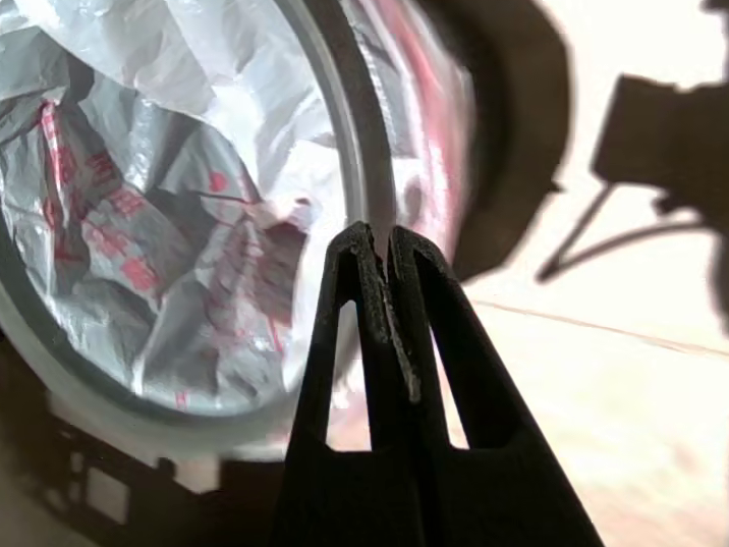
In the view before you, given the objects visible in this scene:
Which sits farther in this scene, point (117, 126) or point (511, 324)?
point (511, 324)

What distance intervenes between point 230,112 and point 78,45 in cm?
8.0

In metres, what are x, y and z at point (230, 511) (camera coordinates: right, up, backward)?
(-0.147, -0.261, -0.715)

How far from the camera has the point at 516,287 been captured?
50.8cm

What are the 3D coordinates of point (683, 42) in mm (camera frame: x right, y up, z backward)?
(198, 144, -417)

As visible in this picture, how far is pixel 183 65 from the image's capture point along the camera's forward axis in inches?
12.49

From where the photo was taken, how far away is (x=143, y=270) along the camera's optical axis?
0.362m

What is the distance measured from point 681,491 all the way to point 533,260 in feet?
0.658

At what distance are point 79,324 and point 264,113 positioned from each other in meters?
0.152

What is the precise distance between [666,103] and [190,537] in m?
0.663

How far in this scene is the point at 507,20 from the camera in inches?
18.15

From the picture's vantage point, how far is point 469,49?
477mm

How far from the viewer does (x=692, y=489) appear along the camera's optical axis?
0.487 m

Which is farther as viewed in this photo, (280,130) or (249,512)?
(249,512)

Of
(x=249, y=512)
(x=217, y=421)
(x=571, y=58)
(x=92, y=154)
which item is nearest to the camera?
(x=217, y=421)

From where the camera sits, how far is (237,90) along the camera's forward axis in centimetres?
31.8

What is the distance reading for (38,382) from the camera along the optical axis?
0.820 metres
